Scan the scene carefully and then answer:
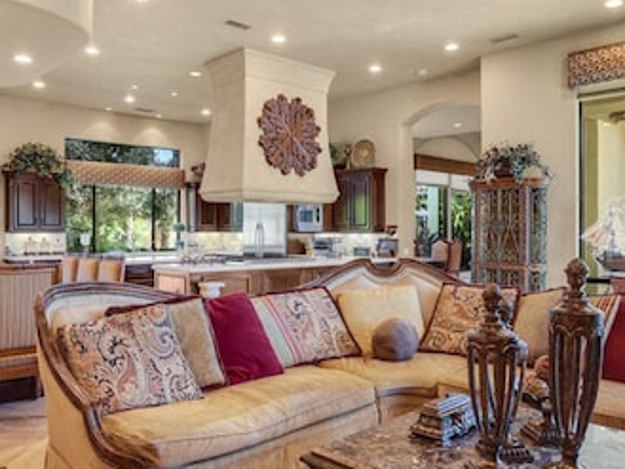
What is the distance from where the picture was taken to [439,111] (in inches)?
329

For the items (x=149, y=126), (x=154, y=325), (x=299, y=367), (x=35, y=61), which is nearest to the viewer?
(x=154, y=325)

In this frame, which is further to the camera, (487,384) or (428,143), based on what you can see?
(428,143)

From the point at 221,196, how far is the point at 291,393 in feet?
13.1

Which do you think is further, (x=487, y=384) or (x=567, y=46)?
(x=567, y=46)

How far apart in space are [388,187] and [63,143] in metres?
5.24

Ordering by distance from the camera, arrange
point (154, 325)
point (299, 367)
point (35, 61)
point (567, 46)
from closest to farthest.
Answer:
point (154, 325) < point (299, 367) < point (35, 61) < point (567, 46)

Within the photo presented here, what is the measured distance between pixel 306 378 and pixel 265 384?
0.80 ft

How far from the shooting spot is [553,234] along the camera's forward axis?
5991 millimetres

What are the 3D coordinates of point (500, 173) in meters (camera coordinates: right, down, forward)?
(2.01, -0.65, 6.00)

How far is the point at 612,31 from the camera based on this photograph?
5524 millimetres

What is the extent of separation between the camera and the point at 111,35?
5783 mm

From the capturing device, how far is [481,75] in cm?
671

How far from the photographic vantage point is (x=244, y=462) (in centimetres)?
253

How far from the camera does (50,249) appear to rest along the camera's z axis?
29.1ft

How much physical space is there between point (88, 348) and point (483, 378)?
169 centimetres

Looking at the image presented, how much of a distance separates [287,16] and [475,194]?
278cm

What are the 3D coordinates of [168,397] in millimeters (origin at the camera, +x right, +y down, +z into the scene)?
(-660, 747, 2577)

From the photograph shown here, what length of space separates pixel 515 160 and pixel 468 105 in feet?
6.90

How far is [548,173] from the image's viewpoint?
5927 millimetres

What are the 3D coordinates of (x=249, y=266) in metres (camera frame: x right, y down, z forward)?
(-0.65, 0.34, 5.85)

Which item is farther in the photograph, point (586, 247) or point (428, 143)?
point (428, 143)

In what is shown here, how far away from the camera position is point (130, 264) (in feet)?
27.1
